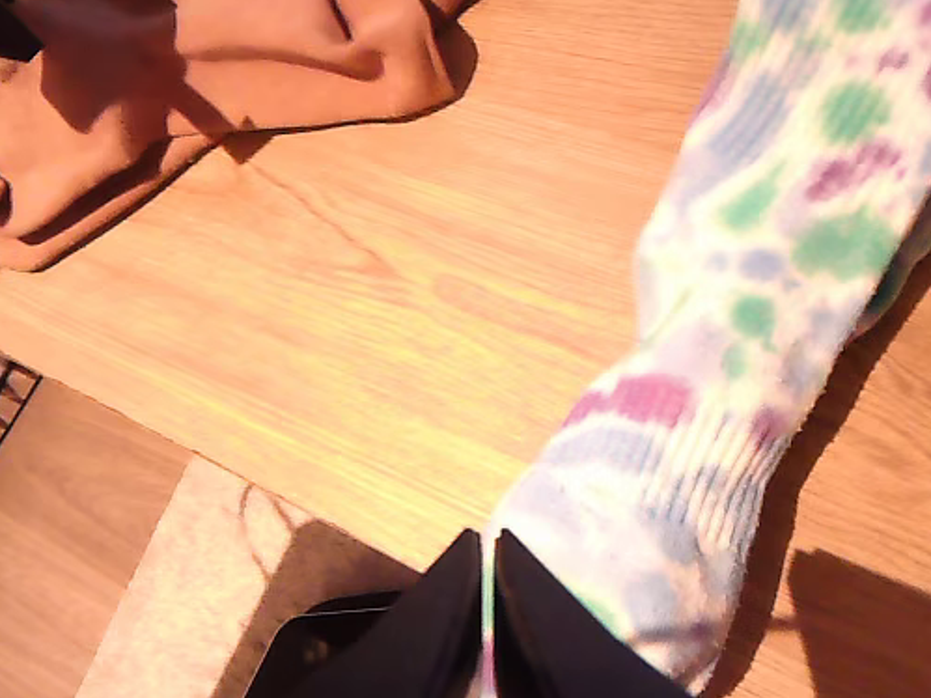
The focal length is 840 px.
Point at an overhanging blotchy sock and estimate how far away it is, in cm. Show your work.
Pixel: (840, 103)
Endpoints: (649, 221), (853, 327)
Apparent span = √((853 − 649)² + (327 − 221)²) = 230 px
Physical span ≈ 6.9 cm
Distance from the camera = focal length × physical span ÷ apparent span = 840 × 6.9 ÷ 230 = 25.2 cm
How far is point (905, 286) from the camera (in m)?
0.274
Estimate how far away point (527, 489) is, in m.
0.245
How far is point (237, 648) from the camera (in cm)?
112.5
